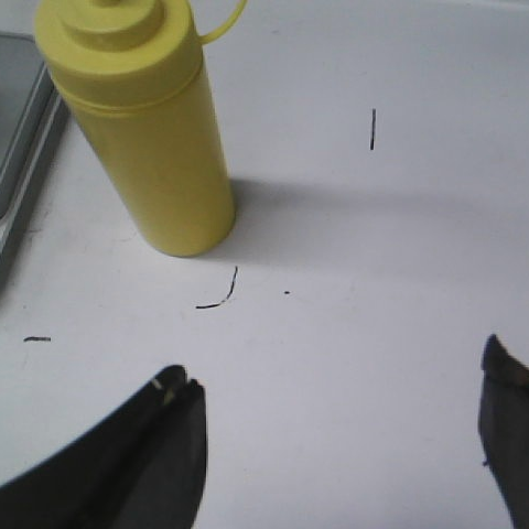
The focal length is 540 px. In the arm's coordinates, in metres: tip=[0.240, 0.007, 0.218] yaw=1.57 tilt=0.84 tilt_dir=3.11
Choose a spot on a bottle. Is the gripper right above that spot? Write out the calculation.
Bottle: pixel (125, 60)
Where the gripper would land: (329, 485)
Error right in the picture ≈ -0.078 m
Error up in the picture ≈ 0.136 m
Picture right, in the arm's axes = (cos(yaw), sin(yaw)) = (cos(1.57), sin(1.57)) = (0.001, 1.000)
Picture up, in the arm's axes = (-sin(yaw), cos(yaw)) = (-1.000, 0.001)
Move = error right × picture right + error up × picture up = -0.078 × (0.001, 1.000) + 0.136 × (-1.000, 0.001) = (-0.136, -0.078) m
New position = tip + move = (0.240, 0.007) + (-0.136, -0.078) = (0.104, -0.071) m
Distance to move = √((-0.136)² + (-0.078)²) = 0.157 m
Lined up (within 0.02 m)? 0.157 ≥ 0.02, so no
